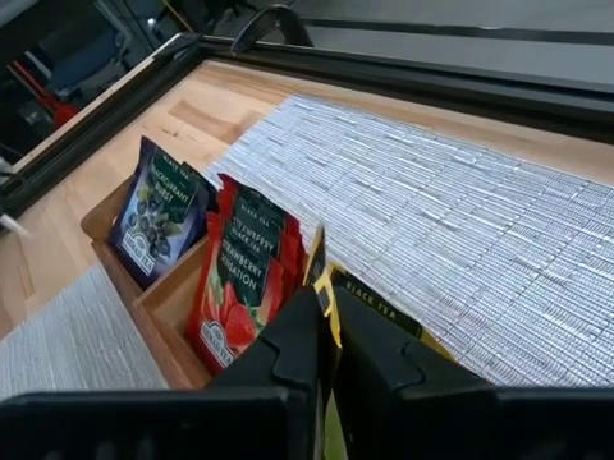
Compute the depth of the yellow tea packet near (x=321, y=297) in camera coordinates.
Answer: around 0.097 m
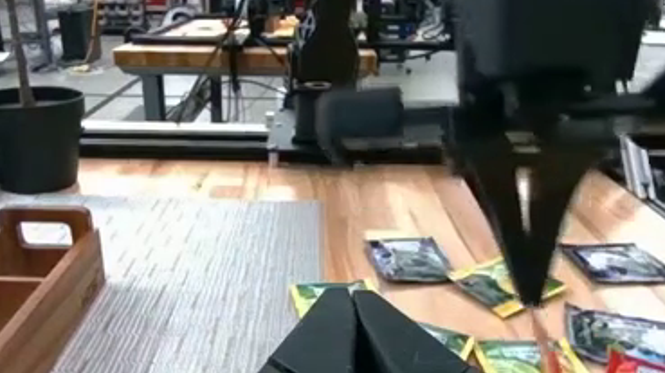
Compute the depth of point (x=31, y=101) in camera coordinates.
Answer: around 0.619 m
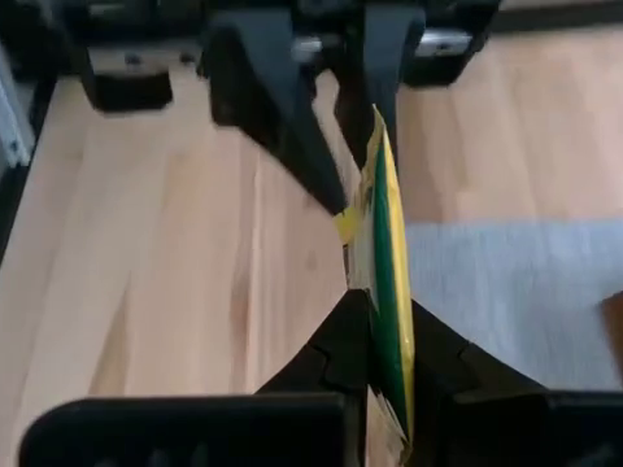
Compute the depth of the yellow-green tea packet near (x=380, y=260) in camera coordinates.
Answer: around 0.081 m
